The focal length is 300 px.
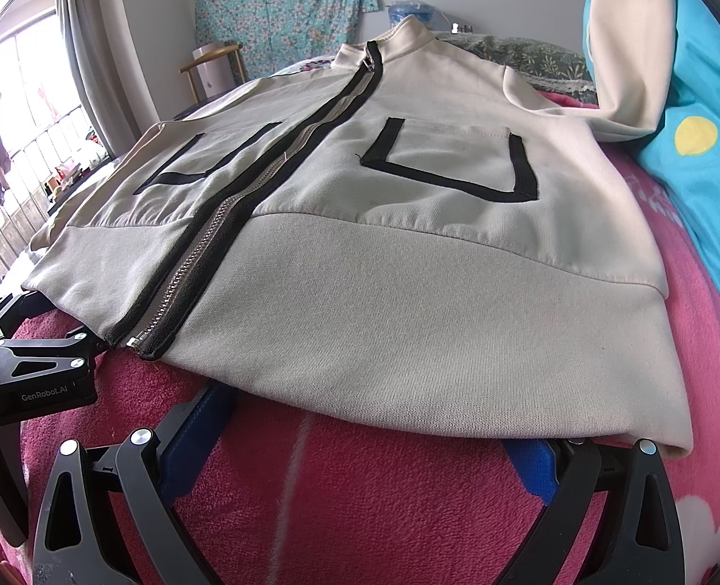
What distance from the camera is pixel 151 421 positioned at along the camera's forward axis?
103 mm

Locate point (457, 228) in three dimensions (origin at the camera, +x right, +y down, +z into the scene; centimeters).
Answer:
(4.6, -3.0, 13.6)

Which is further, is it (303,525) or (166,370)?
(166,370)

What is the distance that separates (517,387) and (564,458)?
30 mm

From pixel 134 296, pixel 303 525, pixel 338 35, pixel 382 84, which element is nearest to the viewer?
pixel 303 525

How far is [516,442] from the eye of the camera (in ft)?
0.275

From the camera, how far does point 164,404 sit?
0.356ft

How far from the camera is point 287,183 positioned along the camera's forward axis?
166mm

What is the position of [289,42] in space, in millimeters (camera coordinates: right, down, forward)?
(-476, -1673, 1466)

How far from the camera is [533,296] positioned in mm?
112

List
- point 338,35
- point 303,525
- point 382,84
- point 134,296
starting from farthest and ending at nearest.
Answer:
point 338,35, point 382,84, point 134,296, point 303,525

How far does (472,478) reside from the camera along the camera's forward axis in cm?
8.6

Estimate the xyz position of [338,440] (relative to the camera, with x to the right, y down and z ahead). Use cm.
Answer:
(-0.8, 5.4, 10.0)

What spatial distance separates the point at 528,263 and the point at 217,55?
2082mm

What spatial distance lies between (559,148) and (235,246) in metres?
0.271

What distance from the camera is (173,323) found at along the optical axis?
107mm

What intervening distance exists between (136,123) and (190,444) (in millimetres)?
2394

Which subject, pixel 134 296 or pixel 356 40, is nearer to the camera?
pixel 134 296

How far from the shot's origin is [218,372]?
0.097 metres

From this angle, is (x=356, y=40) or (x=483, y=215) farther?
(x=356, y=40)

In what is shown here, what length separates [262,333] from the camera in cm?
10.7

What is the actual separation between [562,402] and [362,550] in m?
0.083

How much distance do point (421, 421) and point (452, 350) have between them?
0.028 m
